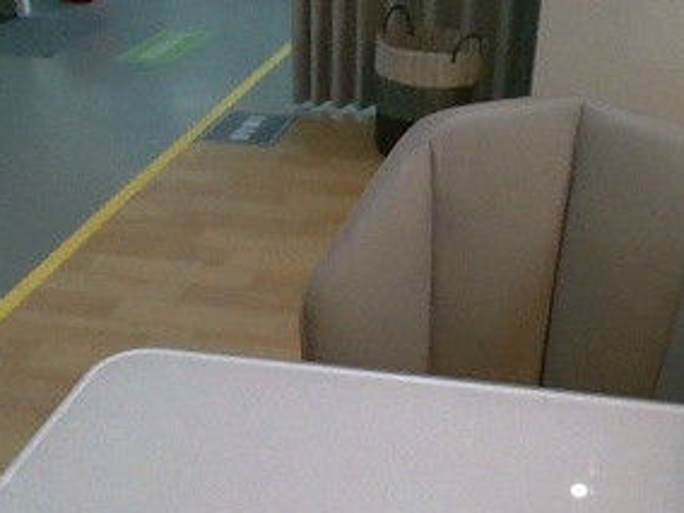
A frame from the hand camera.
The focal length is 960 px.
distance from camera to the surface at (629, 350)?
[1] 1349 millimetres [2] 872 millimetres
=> [2] 872 millimetres
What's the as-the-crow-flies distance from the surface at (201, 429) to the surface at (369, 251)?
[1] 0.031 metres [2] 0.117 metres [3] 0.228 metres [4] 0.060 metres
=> [3] 0.228 metres
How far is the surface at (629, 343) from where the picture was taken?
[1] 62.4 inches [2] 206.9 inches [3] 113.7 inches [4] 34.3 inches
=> [4] 34.3 inches
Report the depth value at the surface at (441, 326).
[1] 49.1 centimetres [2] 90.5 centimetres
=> [2] 90.5 centimetres
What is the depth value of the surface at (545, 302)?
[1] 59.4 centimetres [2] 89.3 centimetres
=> [2] 89.3 centimetres
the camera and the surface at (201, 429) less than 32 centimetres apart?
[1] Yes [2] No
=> [2] No
